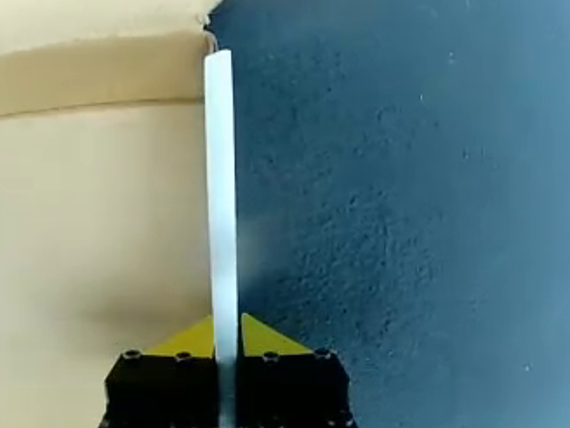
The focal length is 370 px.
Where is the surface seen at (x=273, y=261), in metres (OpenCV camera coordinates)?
(-0.003, 0.015, 0.112)

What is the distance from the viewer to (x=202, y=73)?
4.11 inches

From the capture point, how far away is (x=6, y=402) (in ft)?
0.323

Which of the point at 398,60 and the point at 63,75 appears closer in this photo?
the point at 63,75

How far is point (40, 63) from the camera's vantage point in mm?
89

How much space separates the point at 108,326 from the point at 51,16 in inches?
4.14

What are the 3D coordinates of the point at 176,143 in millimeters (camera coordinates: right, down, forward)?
(-34, -22, 109)

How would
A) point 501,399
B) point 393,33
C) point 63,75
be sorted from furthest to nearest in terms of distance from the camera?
point 501,399 > point 393,33 > point 63,75

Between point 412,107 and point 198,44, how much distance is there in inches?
2.86

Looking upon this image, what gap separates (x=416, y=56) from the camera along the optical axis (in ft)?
0.375

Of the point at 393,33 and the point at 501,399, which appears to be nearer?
the point at 393,33

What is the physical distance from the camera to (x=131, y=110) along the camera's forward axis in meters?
0.101

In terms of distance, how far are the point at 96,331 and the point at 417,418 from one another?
0.422 feet

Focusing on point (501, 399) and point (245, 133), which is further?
point (501, 399)

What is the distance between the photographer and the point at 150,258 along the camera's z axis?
0.346 ft

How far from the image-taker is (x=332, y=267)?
11.6 cm

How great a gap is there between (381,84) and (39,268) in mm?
129

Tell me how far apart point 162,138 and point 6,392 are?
0.117m

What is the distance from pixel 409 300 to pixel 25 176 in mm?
135

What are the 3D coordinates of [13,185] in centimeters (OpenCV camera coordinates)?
(-8.6, -0.8, 9.3)

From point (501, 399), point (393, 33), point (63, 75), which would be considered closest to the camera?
point (63, 75)

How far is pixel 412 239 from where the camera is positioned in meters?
0.119

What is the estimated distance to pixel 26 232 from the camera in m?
0.096
